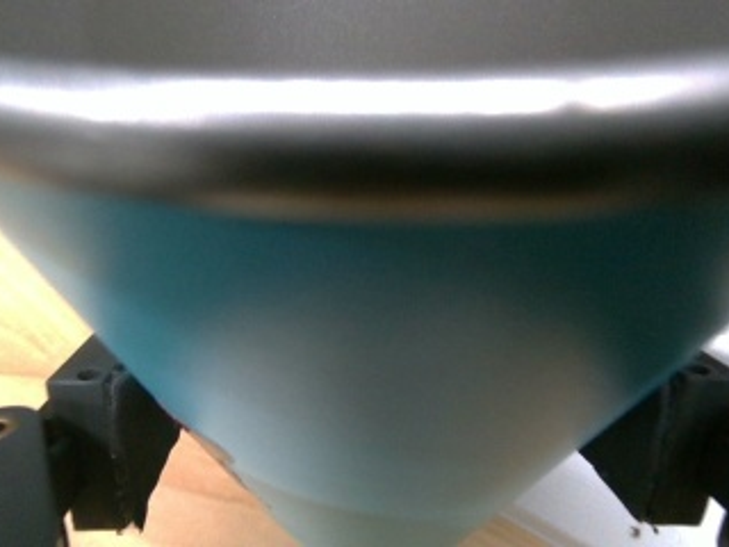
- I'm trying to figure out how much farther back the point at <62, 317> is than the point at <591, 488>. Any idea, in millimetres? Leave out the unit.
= 31
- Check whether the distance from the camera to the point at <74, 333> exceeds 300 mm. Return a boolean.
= false
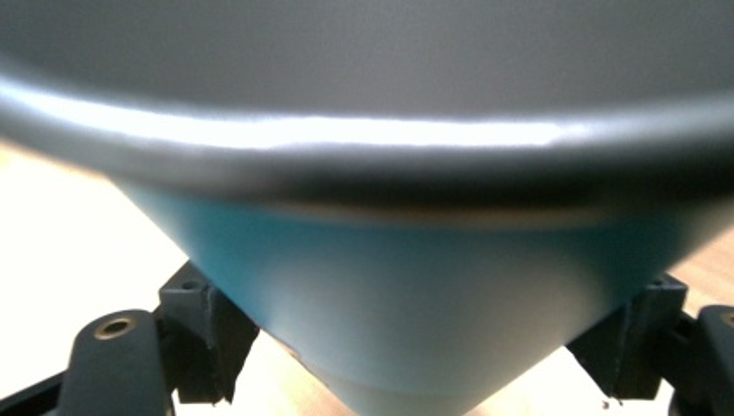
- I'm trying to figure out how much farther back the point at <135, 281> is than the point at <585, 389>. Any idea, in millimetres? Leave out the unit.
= 62
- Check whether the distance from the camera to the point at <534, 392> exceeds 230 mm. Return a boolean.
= false
